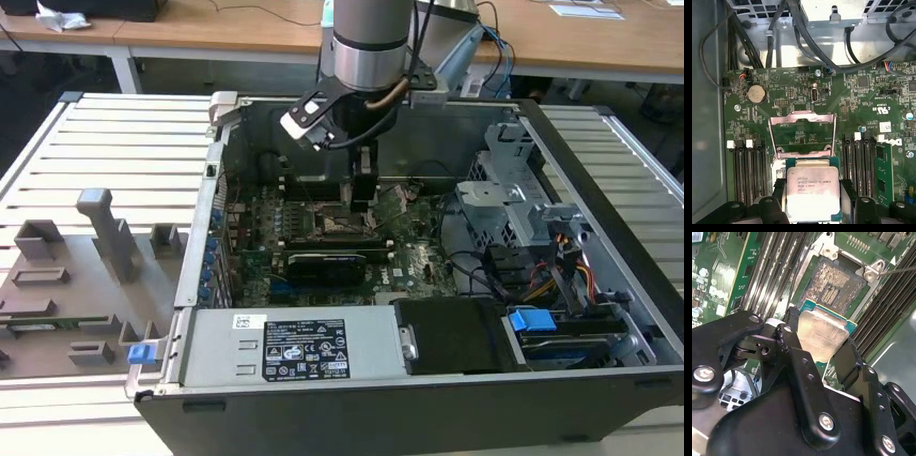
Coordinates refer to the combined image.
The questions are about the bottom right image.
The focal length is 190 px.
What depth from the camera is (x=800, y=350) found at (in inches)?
3.65

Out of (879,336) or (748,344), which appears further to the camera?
(879,336)

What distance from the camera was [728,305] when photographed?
0.16m

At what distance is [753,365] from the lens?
245 mm

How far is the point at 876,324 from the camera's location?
206 millimetres

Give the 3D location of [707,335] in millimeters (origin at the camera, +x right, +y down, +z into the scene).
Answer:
(-40, -3, 76)

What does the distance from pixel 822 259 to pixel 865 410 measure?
0.14 metres

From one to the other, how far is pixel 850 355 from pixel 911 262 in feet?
0.38

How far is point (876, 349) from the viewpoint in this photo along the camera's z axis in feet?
0.74

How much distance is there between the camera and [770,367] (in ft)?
0.35

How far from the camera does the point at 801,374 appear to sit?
0.252ft

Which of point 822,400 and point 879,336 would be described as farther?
point 879,336

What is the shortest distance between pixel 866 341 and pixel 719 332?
6.92 inches

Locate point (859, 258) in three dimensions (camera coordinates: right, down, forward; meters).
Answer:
(0.052, -0.080, 0.171)

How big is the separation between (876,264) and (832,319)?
81mm

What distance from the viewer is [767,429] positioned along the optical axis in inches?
2.27

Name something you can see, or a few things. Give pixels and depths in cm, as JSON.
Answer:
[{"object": "cpu", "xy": [820, 338], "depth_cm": 14.6}]

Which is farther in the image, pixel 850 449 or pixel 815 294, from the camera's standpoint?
pixel 815 294
